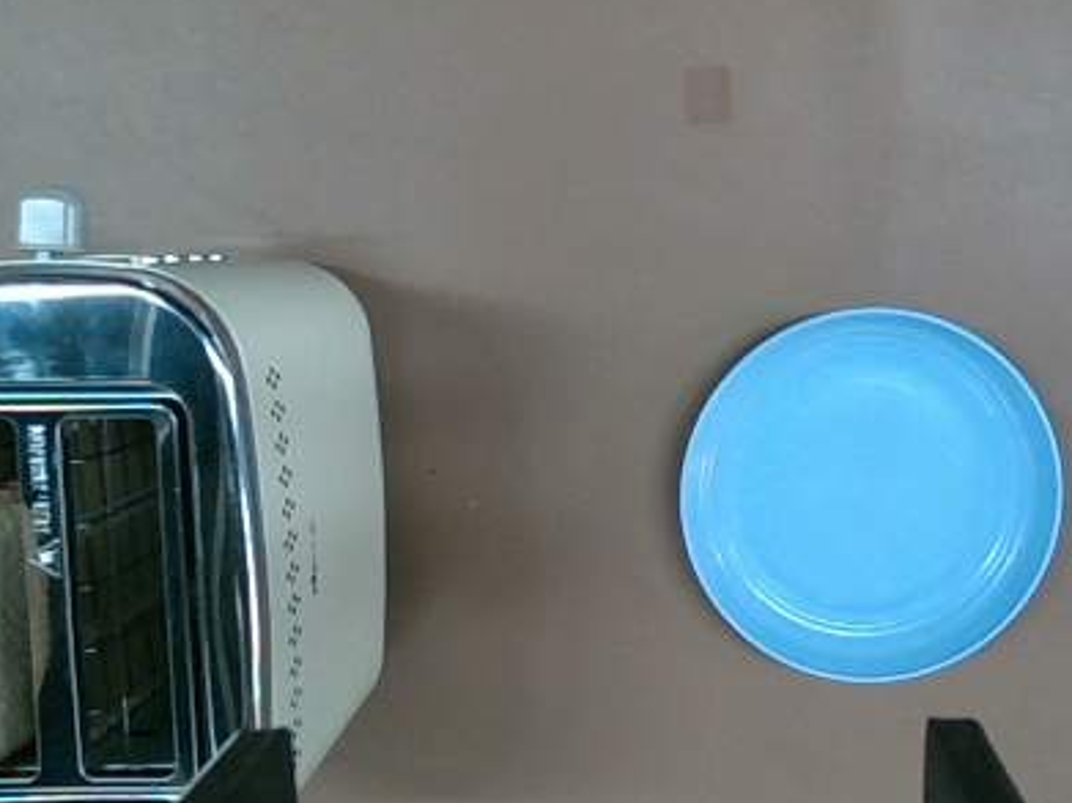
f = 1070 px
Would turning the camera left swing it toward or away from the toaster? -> toward
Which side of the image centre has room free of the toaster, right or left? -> right
